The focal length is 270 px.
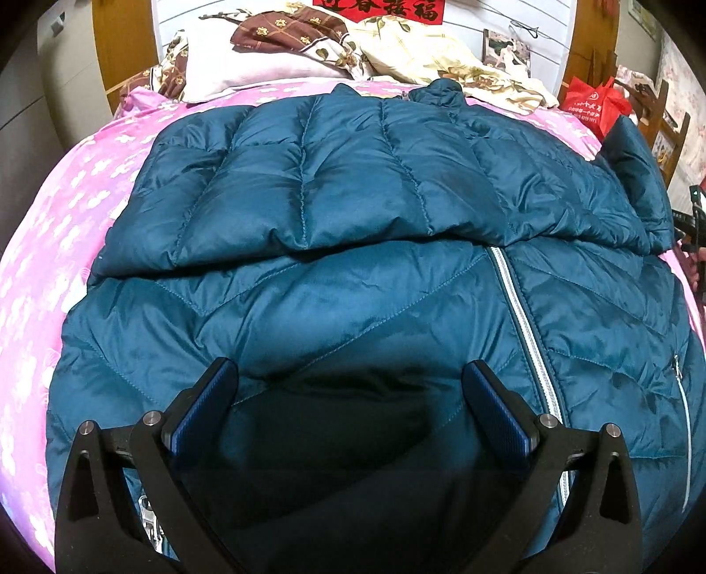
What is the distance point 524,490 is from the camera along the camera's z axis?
0.038 meters

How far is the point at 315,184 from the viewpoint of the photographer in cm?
13.6

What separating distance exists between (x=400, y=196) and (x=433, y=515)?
131 mm

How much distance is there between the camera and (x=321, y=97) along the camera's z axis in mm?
209

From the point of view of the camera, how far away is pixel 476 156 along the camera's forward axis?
0.159 meters

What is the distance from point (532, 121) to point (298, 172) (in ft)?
2.027

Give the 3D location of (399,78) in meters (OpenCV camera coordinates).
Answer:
(0.119, -0.505, 0.499)

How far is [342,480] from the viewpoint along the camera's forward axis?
75mm

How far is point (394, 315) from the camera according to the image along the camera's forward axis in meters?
0.108

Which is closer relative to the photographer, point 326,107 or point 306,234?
point 306,234

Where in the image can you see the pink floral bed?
(58, 212)

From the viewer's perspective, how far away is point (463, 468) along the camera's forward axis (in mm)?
75

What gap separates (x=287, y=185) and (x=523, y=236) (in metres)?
0.139

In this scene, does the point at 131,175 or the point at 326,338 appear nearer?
the point at 326,338

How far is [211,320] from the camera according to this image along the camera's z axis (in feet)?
0.349

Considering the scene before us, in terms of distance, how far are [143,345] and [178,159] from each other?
0.420 feet

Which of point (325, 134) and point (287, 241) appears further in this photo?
point (325, 134)

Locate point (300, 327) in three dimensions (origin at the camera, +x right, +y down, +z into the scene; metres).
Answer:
(-0.019, 0.015, 0.104)
